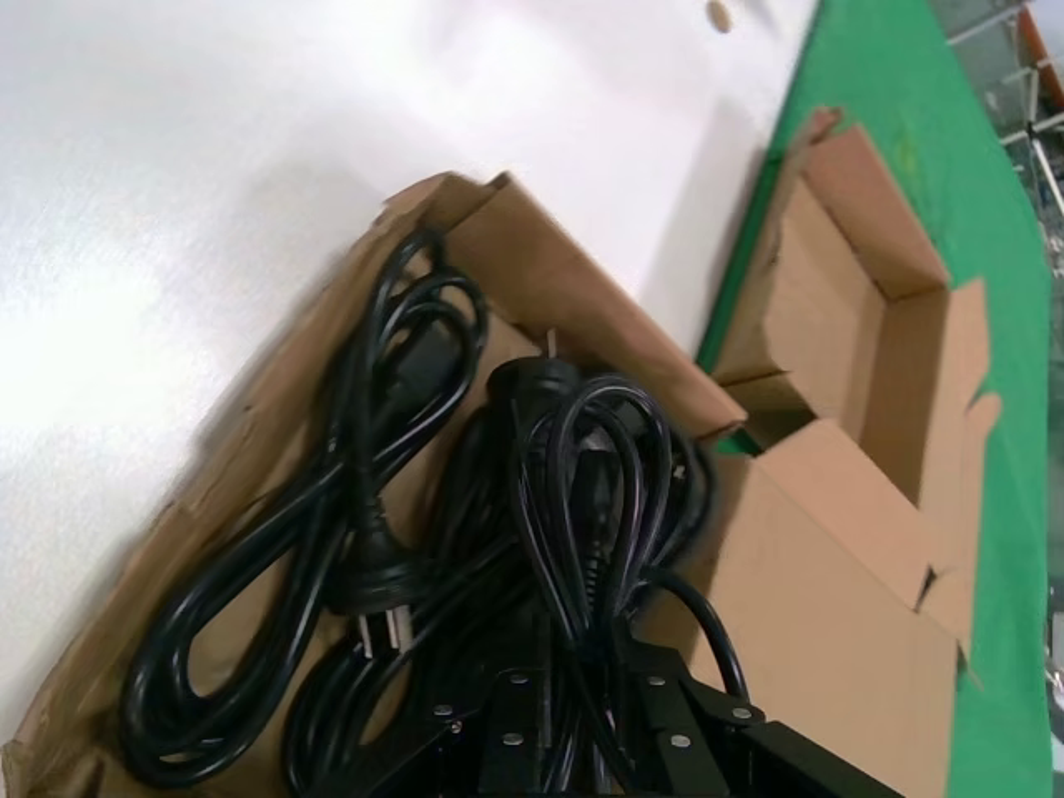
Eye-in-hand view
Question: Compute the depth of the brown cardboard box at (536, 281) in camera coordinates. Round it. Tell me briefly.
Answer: Estimated at 29 cm.

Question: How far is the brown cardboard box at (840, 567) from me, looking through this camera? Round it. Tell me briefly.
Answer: The brown cardboard box at (840, 567) sits about 37 cm away.

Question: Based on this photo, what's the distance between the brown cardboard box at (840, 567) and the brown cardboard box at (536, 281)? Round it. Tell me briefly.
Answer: Estimated: 24 cm.

